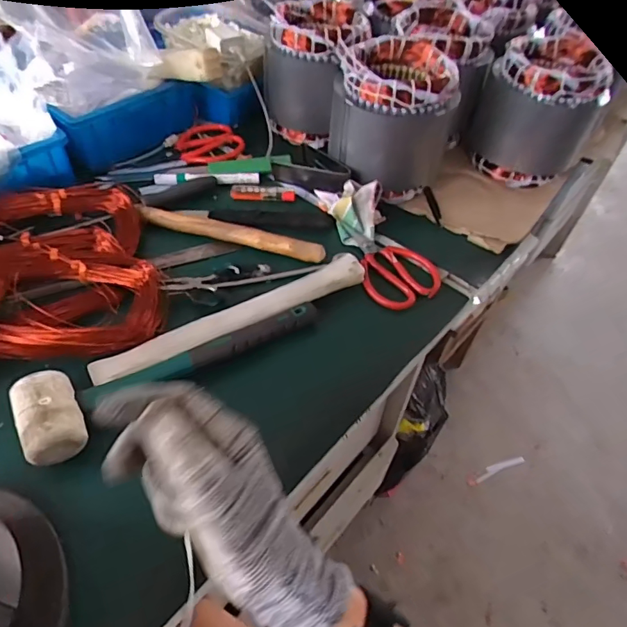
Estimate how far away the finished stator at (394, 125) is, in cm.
62.9
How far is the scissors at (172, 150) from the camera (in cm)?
70.9
